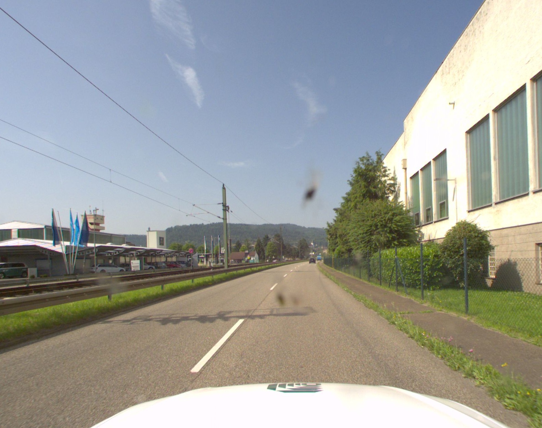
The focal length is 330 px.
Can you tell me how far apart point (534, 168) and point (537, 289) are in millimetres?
4175

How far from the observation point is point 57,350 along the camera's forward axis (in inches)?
221

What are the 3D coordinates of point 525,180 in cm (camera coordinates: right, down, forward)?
(949, -123, 1200)

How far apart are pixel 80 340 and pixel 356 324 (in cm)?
565

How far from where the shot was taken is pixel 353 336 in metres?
6.07

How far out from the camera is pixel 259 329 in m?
6.90

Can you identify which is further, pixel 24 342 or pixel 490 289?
pixel 490 289

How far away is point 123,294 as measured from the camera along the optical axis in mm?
11911

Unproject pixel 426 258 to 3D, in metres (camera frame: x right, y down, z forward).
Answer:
(5.92, 1.69, 12.11)

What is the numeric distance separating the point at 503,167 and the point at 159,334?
14.4 meters

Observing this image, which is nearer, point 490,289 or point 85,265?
point 490,289

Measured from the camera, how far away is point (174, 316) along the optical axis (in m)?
8.84

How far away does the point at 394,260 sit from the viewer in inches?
509

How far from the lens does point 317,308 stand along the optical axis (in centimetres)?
962

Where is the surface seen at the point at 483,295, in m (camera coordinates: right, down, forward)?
(6.90, 2.59, 10.08)

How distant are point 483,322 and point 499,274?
844 cm

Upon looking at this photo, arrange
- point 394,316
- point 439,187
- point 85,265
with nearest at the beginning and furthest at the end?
point 394,316, point 439,187, point 85,265

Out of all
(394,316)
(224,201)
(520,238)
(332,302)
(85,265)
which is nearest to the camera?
(394,316)

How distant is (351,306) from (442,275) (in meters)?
4.43

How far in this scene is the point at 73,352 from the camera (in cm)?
549

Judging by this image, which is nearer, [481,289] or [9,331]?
[9,331]

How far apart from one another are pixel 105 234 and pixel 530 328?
7912 centimetres

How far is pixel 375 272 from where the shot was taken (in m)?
18.2
